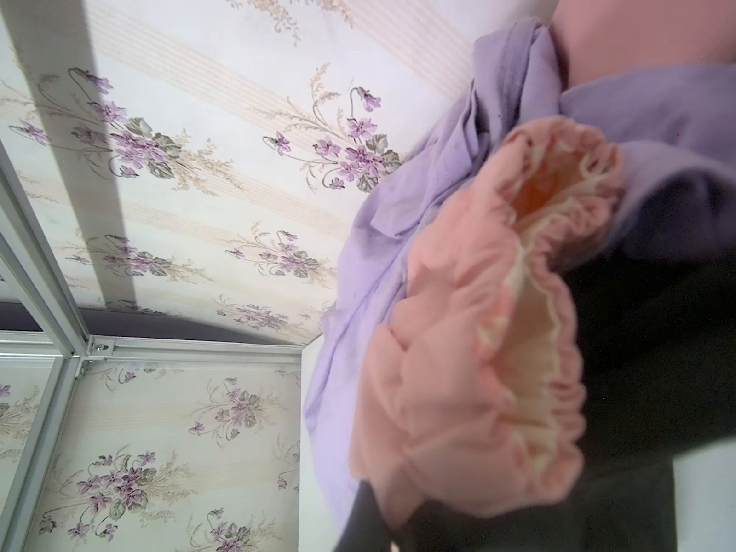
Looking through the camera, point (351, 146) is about 29.9 cm away.
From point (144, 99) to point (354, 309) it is 23.9 cm.
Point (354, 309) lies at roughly 25.8 cm from the camera.
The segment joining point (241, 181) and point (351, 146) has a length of 12.9 cm.
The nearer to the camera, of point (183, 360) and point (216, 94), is point (216, 94).
